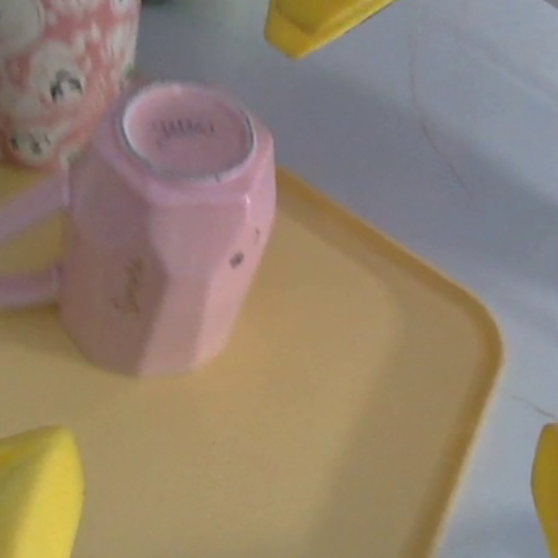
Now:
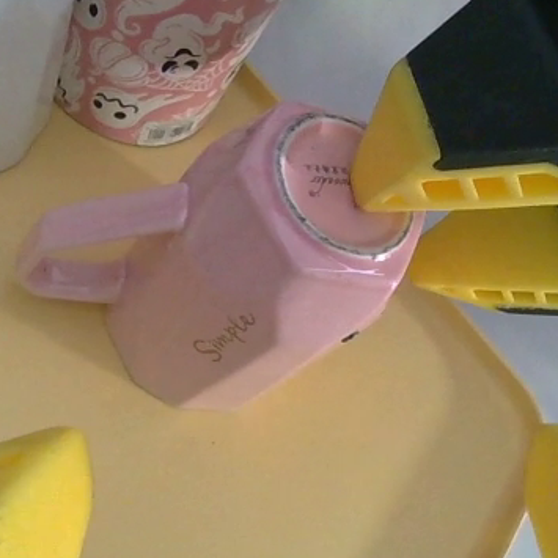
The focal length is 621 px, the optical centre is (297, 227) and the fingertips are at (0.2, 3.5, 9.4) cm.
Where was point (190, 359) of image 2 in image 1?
[119, 321]
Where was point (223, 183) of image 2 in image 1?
[88, 155]
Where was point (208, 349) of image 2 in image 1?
[126, 306]
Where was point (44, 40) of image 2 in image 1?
out of view
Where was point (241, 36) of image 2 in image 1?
[108, 49]
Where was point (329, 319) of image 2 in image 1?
[203, 243]
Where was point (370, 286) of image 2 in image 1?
[224, 204]
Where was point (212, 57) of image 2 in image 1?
[91, 74]
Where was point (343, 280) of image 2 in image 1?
[196, 203]
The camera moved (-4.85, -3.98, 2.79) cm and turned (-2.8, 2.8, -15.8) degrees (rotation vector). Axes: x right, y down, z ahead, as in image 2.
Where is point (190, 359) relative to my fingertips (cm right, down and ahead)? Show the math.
Match in image 1: (119, 321)
Lens distortion: small
With the camera's turn undone = (119, 321) rotated by (2.8, -2.8, 15.8) degrees = (72, 235)
Parallax in y = 235 - 359 = -124 px
Pixels from centre = 235 - 227 = 8 px
Depth = (focal length × move down - pixels from centre × move ahead) / parallax = (621 × (-3.98) - 8 × 2.79) / (-124) = (-2471.58 - 22.32) / (-124) = -2493.9 / (-124) = 20.1 cm
Right of the camera = (x - centre x) × depth / focal length = (190 - 297) × 20.1 / 621 = -3.5 cm
Down from the camera = (y - centre y) × depth / focal length = (359 - 227) × 20.1 / 621 = 4.3 cm
From the fingertips = (right, down, depth) - fingertips = (-3.5, 4.3, 20.1) - (0.2, 3.5, 9.4) = (-3.7, 0.8, 10.7) cm
Would the fingertips close on that exact spot? no
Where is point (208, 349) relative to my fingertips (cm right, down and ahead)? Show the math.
Match in image 1: (126, 306)
Lens distortion: small
With the camera's turn undone = (126, 306) rotated by (2.8, -2.8, 15.8) degrees = (83, 222)
Parallax in y = 222 - 349 = -127 px
Pixels from centre = 222 - 227 = -5 px
Depth = (focal length × move down - pixels from centre × move ahead) / parallax = (621 × (-3.98) - (-5) × 2.79) / (-127) = (-2471.58 - (-13.95)) / (-127) = -2457.63 / (-127) = 19.4 cm
Right of the camera = (x - centre x) × depth / focal length = (208 - 297) × 19.4 / 621 = -2.8 cm
Down from the camera = (y - centre y) × depth / focal length = (349 - 227) × 19.4 / 621 = 3.8 cm
From the fingertips = (right, down, depth) - fingertips = (-2.8, 3.8, 19.4) - (0.2, 3.5, 9.4) = (-3.0, 0.3, 10.0) cm
Would the fingertips close on that exact spot? no
